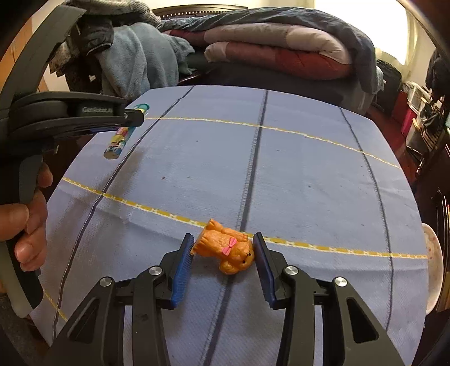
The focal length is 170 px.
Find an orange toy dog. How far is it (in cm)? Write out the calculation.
Position in the image: (227, 244)
Endpoints: (200, 233), (251, 262)
Span in the image = √((251 - 200)² + (262 - 233)²) = 59 px
Physical span ≈ 3.8 cm
Depth = focal length × physical span / span in the image = 170 × 3.8 / 59 = 10.9 cm
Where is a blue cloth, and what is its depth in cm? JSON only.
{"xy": [324, 193], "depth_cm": 15.5}
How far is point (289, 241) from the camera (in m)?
0.131
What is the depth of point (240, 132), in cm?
21.7
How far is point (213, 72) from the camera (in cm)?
59.1
